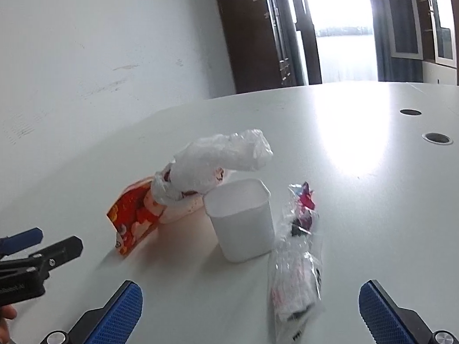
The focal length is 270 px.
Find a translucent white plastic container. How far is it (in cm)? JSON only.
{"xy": [238, 209], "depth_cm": 23.9}
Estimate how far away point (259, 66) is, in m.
2.197
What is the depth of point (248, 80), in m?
2.299
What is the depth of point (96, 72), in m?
0.885
